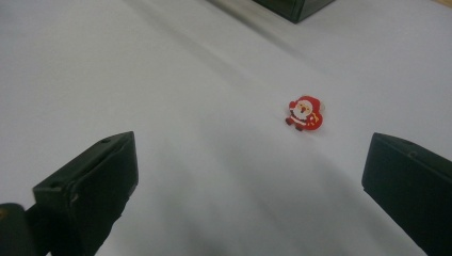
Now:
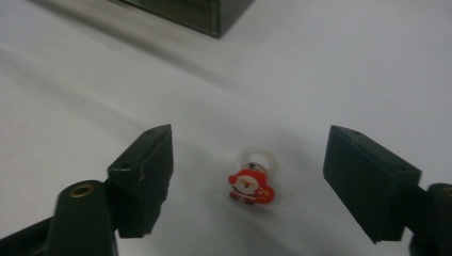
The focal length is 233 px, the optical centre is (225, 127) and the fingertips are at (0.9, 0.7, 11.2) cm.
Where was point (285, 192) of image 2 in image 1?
[328, 131]
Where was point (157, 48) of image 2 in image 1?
[246, 20]
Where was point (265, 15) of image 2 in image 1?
[338, 16]
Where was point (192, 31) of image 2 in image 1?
[276, 15]
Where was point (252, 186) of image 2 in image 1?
[307, 111]
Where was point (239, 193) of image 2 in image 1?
[294, 118]
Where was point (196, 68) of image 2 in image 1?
[274, 39]
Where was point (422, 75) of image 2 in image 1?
out of view
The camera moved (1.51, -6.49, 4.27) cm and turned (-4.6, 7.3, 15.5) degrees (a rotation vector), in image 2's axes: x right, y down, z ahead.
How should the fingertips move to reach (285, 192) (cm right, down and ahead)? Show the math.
In image 1: (328, 131)
Lens distortion: small
With the camera's turn undone = (328, 131) rotated by (4.6, -7.3, -15.5) degrees = (290, 90)
Parallax in y = 90 - 192 = -102 px
Pixels from centre = 90 - 127 = -37 px
Depth = (focal length · move down - pixels from centre · move ahead) / parallax = (233 · (-6.49) - (-37) · 4.27) / (-102) = (-1512.17 - (-157.99)) / (-102) = -1354.18 / (-102) = 13.3 cm
Right of the camera = (x - centre x) · depth / focal length = (285 - 225) · 13.3 / 233 = 3.4 cm
Down from the camera = (y - centre y) · depth / focal length = (192 - 127) · 13.3 / 233 = 3.7 cm
From the fingertips = (right, down, depth) - fingertips = (3.4, 3.7, 13.3) - (0.9, 0.7, 11.2) = (2.5, 3.0, 2.1) cm
Is that point where the fingertips would close? no
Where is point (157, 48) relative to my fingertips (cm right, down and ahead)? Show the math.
In image 1: (246, 20)
Lens distortion: small
With the camera's turn undone = (246, 20) rotated by (4.6, -7.3, -15.5) degrees = (184, -2)
Parallax in y = -2 - 48 = -50 px
Pixels from centre = -2 - 127 = -129 px
Depth = (focal length · move down - pixels from centre · move ahead) / parallax = (233 · (-6.49) - (-129) · 4.27) / (-50) = (-1512.17 - (-550.83)) / (-50) = -961.34 / (-50) = 19.2 cm
Right of the camera = (x - centre x) · depth / focal length = (157 - 225) · 19.2 / 233 = -5.6 cm
Down from the camera = (y - centre y) · depth / focal length = (48 - 127) · 19.2 / 233 = -6.5 cm
From the fingertips = (right, down, depth) - fingertips = (-5.6, -6.5, 19.2) - (0.9, 0.7, 11.2) = (-6.5, -7.2, 8.0) cm
Is that point where the fingertips would close? no
